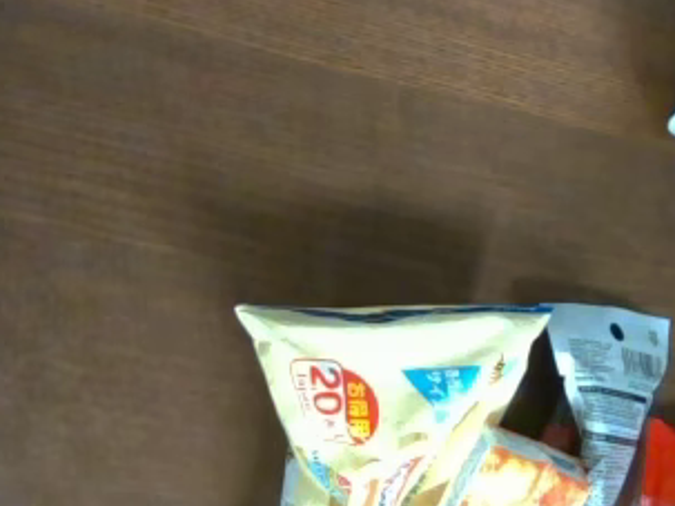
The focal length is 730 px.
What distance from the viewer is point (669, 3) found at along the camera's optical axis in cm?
36.9

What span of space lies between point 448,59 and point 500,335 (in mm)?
143

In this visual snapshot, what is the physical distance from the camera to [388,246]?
1.154 feet

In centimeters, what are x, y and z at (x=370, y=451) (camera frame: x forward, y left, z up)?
(27.0, -1.3, -7.5)

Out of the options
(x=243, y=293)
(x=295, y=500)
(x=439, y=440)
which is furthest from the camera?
(x=243, y=293)

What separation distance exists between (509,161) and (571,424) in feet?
0.44

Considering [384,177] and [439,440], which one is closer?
[439,440]

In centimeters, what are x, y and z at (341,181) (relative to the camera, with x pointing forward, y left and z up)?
(35.1, -0.3, 3.4)

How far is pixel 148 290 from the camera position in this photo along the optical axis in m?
0.34

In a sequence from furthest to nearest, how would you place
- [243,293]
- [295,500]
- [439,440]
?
[243,293] → [295,500] → [439,440]

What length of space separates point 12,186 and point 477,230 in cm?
21.3

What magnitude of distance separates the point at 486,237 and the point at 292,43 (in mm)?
131

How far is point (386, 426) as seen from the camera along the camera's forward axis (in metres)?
0.27

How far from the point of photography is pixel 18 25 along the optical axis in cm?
34.4

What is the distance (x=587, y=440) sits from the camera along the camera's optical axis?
31.4 centimetres

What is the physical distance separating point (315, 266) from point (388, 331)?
74 mm

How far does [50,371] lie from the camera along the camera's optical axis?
33.8 cm

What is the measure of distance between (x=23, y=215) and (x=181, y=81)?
0.09 m

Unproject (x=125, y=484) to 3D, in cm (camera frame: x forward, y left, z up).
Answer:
(33.8, 9.5, -10.5)

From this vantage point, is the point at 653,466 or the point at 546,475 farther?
the point at 653,466

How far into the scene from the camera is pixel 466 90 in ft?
1.18

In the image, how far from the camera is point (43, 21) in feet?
1.13
